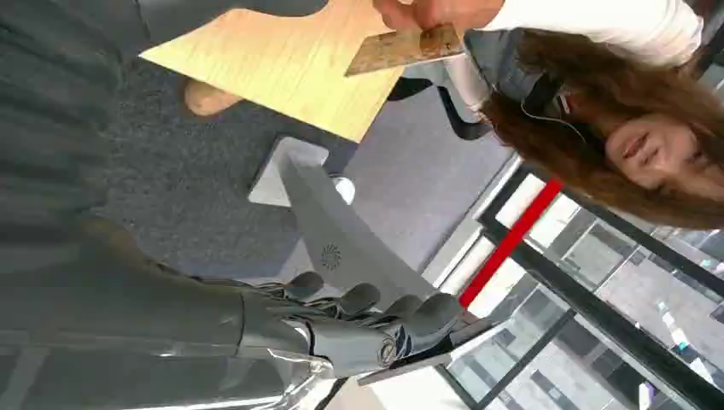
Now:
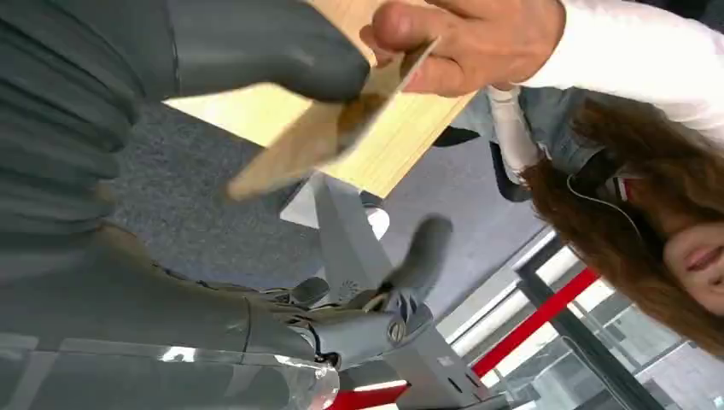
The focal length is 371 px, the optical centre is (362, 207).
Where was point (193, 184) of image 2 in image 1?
[156, 178]
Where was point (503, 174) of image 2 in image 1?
[456, 118]
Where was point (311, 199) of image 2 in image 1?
[277, 177]
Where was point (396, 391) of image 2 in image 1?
hidden
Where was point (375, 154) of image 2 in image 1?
[348, 100]
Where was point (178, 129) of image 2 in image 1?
[131, 123]
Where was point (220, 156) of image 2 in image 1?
[179, 146]
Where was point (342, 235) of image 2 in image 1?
[315, 205]
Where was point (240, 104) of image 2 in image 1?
[226, 60]
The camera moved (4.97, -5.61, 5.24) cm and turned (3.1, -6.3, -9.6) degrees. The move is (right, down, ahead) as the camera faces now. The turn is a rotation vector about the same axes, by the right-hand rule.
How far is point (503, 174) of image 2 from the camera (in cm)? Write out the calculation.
Same point in image 1: (456, 118)
Lens distortion: small
With the camera's turn undone = (456, 118) rotated by (-3.1, 6.3, 9.6) degrees = (512, 157)
Disparity in y = 157 - 174 = -17 px
Pixels from centre = 157 - 207 = -50 px
Depth = (focal length * move down - pixels from centre * move ahead) / disparity = (371 * (-5.61) - (-50) * 5.24) / (-17) = (-2081.31 - (-262)) / (-17) = -1819.31 / (-17) = 107.0 cm
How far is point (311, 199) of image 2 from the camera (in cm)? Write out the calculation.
Same point in image 1: (277, 177)
Lens distortion: small
With the camera's turn undone = (277, 177) rotated by (-3.1, 6.3, 9.6) degrees = (323, 187)
Disparity in x = 323 - 311 = 12 px
Pixels from centre = 323 - 362 = -39 px
Depth = (focal length * move right - pixels from centre * move ahead) / disparity = (371 * 4.97 - (-39) * 5.24) / 12 = (1843.87 - (-204.36)) / 12 = 2048.23 / 12 = 170.7 cm
